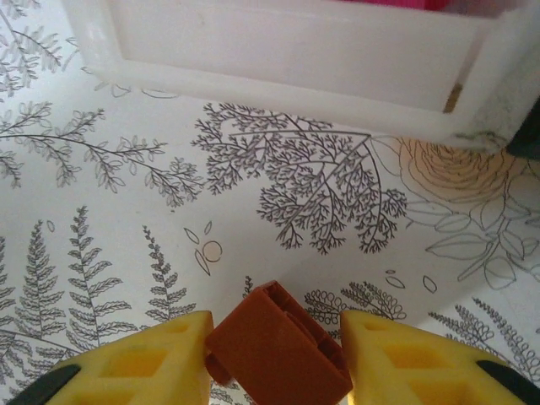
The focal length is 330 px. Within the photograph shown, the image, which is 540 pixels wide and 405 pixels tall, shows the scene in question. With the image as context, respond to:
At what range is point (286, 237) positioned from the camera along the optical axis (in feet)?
0.37

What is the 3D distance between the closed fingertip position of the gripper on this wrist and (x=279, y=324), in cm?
1.8

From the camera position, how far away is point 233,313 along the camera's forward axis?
0.08 meters

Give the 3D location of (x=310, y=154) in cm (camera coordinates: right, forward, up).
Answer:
(1.3, 11.6, 1.7)

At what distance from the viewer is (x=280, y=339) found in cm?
7.6

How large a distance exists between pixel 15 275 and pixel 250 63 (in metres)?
0.12

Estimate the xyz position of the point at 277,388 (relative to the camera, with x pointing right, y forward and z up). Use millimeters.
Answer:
(1, 74, -42)

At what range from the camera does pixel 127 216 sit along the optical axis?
0.12 m

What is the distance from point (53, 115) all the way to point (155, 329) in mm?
110

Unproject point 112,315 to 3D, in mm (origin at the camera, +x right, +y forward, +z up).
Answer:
(-58, 118, -41)

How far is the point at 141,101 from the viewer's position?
131 mm

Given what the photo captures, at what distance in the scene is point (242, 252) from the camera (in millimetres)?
114

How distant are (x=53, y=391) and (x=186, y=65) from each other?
0.273 feet

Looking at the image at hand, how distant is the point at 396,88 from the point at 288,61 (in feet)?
0.09

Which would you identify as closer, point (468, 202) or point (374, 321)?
point (374, 321)

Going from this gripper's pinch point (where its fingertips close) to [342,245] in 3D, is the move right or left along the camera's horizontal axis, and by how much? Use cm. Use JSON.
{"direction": "right", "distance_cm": 2.2}

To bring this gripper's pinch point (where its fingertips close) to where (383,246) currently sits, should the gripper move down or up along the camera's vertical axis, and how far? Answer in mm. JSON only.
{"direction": "up", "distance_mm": 21}

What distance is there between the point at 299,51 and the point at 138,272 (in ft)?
0.30

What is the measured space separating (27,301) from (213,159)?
91mm

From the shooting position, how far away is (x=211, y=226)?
118 mm

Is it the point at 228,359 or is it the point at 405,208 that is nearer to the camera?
the point at 228,359

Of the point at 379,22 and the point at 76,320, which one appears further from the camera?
the point at 76,320

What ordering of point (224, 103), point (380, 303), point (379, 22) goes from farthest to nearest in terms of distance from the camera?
1. point (224, 103)
2. point (380, 303)
3. point (379, 22)

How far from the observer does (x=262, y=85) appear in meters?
0.09

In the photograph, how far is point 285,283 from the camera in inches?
4.32

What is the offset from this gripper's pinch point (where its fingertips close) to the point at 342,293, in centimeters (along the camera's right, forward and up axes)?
(2.2, 1.3, 0.6)

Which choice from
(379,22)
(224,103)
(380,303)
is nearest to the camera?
(379,22)
